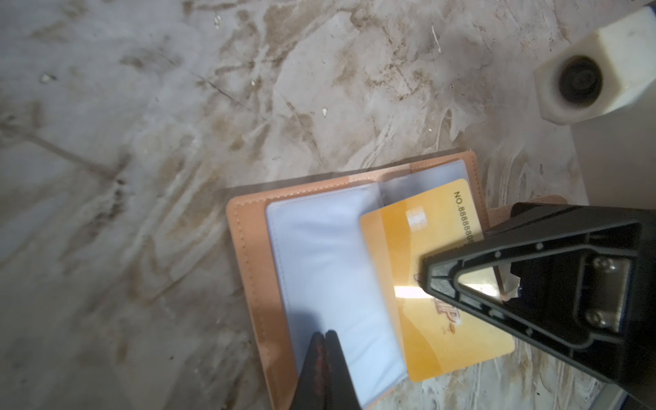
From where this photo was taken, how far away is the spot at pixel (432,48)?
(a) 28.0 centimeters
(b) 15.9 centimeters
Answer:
b
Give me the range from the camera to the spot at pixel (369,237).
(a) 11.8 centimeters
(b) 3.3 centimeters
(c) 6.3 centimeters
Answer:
a
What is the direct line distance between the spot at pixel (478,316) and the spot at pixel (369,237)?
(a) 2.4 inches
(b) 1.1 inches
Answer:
a
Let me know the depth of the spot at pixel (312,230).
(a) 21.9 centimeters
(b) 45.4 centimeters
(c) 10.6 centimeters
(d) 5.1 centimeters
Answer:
c
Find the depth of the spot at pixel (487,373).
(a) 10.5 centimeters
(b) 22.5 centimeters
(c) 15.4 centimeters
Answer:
c
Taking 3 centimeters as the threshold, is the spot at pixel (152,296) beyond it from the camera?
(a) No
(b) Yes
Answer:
b
